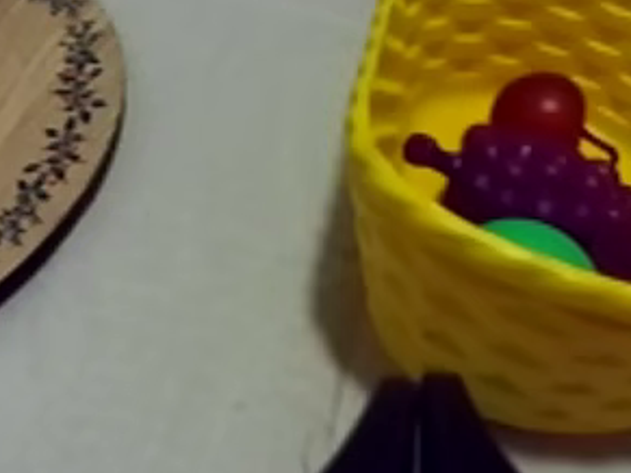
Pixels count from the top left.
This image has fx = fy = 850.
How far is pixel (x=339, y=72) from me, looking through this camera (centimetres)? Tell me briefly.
The distance between the lens and pixel (x=339, y=72) is 42.4 cm.
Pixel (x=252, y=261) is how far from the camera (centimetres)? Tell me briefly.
Pixel (x=252, y=261) appears at a camera distance of 33.7 cm.
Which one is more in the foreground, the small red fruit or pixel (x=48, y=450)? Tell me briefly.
Of the small red fruit and pixel (x=48, y=450), the shallower in depth is pixel (x=48, y=450).
